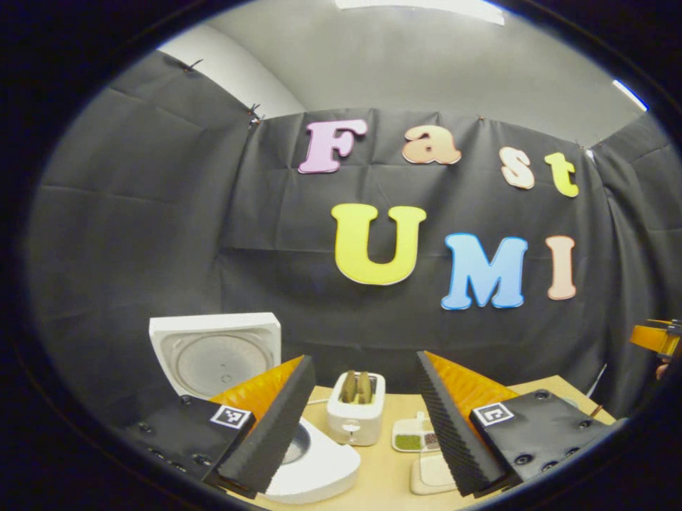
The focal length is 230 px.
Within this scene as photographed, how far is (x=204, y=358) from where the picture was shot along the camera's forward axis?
31.3cm

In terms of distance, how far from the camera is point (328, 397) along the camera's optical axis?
0.674 meters

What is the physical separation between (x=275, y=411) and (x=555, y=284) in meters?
1.082

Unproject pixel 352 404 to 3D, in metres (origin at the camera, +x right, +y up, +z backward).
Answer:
(0.018, -0.412, -0.437)

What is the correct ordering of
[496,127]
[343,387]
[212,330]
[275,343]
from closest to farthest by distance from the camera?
[212,330] → [275,343] → [343,387] → [496,127]

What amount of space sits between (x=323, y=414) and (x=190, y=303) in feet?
2.232

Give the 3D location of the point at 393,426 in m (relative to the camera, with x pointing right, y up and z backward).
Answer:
(0.140, -0.588, -0.480)

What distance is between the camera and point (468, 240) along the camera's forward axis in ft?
2.497

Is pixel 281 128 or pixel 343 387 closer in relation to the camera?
pixel 343 387

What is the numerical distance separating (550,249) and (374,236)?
0.788 meters

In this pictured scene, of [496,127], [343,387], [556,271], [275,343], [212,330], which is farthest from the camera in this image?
[496,127]

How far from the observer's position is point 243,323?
349 mm

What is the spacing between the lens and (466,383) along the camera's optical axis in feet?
0.288

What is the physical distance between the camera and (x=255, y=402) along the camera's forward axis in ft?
0.268

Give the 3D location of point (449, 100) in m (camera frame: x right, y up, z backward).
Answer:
(1.078, 1.876, -1.631)

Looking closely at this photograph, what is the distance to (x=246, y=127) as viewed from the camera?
0.980 m

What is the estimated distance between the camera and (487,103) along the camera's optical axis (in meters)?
1.452

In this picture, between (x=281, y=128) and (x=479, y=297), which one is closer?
(x=479, y=297)

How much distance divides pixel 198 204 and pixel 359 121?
0.839m

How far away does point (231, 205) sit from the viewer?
3.173 ft

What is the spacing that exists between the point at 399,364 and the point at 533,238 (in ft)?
2.663

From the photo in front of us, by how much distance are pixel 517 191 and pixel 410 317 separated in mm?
774

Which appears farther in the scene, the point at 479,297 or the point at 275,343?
the point at 479,297
